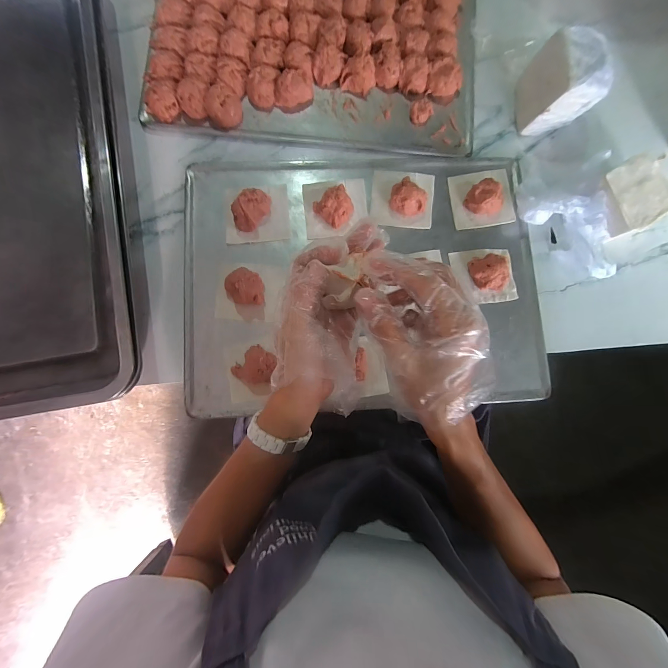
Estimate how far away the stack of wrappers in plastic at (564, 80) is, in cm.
39.2
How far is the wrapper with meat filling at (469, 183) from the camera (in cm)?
39.6
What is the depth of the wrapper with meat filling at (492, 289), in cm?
38.2
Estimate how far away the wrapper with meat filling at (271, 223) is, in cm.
38.2
